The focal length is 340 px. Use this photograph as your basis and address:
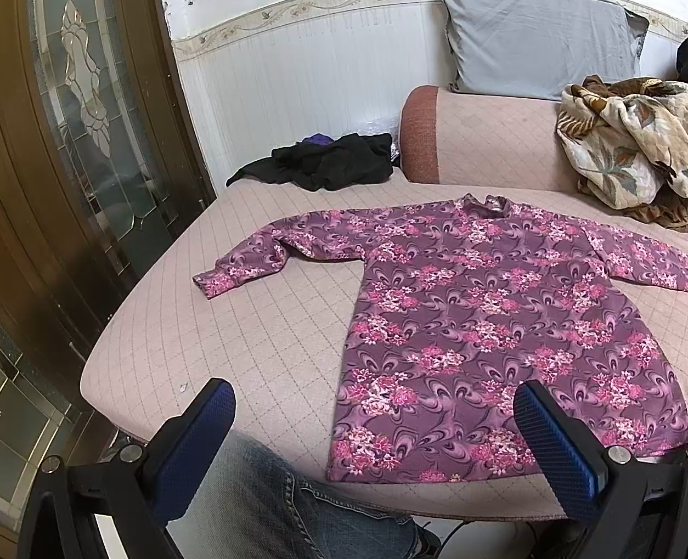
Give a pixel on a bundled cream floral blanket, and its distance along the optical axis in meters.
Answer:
[650,140], 0.432 meters

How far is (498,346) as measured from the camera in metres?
0.375

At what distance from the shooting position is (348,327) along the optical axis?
453 millimetres

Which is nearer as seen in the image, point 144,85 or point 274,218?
point 274,218

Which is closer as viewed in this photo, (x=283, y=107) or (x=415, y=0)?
(x=415, y=0)

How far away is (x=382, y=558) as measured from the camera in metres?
0.355

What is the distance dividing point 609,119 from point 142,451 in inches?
33.90

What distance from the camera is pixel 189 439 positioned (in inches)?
3.13

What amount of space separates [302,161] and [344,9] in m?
0.551

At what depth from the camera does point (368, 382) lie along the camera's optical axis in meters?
0.357

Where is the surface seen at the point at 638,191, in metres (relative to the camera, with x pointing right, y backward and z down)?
(0.618, -0.497, -0.192)

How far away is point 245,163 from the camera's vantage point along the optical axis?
130.6 centimetres

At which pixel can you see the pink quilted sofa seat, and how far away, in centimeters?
(250, 331), 47.8 centimeters

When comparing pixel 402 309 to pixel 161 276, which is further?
pixel 161 276

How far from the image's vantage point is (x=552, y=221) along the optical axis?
1.679 ft

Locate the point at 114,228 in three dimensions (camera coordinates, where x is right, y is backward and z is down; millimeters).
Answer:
(-776, -934, -168)

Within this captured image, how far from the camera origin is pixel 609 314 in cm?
35.3

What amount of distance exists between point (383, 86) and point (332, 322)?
33.57 inches

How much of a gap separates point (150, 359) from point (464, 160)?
0.790m
